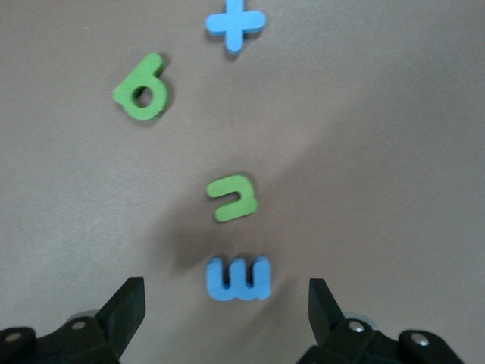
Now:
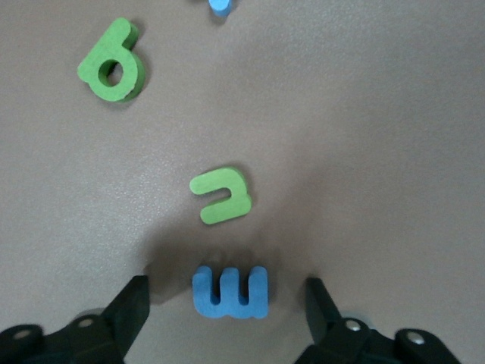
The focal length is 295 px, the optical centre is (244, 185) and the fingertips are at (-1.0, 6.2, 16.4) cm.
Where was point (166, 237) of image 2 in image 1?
[183, 233]
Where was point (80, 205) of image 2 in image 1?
[106, 207]
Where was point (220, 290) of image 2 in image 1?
[229, 277]
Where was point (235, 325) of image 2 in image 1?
[240, 307]
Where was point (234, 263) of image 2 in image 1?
[241, 253]
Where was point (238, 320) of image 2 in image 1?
[244, 301]
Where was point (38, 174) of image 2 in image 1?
[69, 179]
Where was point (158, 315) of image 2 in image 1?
[173, 300]
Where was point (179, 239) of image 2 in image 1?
[195, 234]
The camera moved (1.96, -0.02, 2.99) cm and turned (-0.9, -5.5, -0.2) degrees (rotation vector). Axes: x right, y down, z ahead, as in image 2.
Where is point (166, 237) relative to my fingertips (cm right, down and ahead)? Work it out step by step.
In image 1: (183, 233)
Lens distortion: small
Corrected for the turn = (183, 233) rotated by (0.9, 5.5, 0.2) degrees = (212, 227)
Shift in x = 212 - 166 = 46 px
Pixels from centre = 212 - 244 = -32 px
Depth = (focal length * move right - pixels from centre * move ahead) / shift = (295 * 1.96 - (-32) * 2.99) / 46 = (578.2 - (-95.68)) / 46 = 673.88 / 46 = 14.6 cm
Right of the camera = (x - centre x) * depth / focal length = (166 - 244) * 14.6 / 295 = -3.9 cm
Down from the camera = (y - centre y) * depth / focal length = (237 - 185) * 14.6 / 295 = 2.6 cm
Offset = (right, down, depth) - fingertips = (-3.9, 2.6, 14.6) - (-1.0, 6.2, 16.4) = (-2.9, -3.6, -1.8) cm
Would the fingertips close on that exact spot? no
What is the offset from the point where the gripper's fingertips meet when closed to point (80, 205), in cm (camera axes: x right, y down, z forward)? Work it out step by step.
In image 1: (106, 207)
Lens distortion: small
Corrected for the turn = (106, 207) rotated by (0.9, 5.5, 0.2) degrees = (139, 201)
Shift in x = 139 - 80 = 59 px
Pixels from centre = 139 - 244 = -105 px
Depth = (focal length * move right - pixels from centre * move ahead) / shift = (295 * 1.96 - (-105) * 2.99) / 59 = (578.2 - (-313.95)) / 59 = 892.15 / 59 = 15.1 cm
Right of the camera = (x - centre x) * depth / focal length = (80 - 244) * 15.1 / 295 = -8.4 cm
Down from the camera = (y - centre y) * depth / focal length = (205 - 185) * 15.1 / 295 = 1.0 cm
Offset = (right, down, depth) - fingertips = (-8.4, 1.0, 15.1) - (-1.0, 6.2, 16.4) = (-7.4, -5.2, -1.3) cm
Would the fingertips close on that exact spot? no
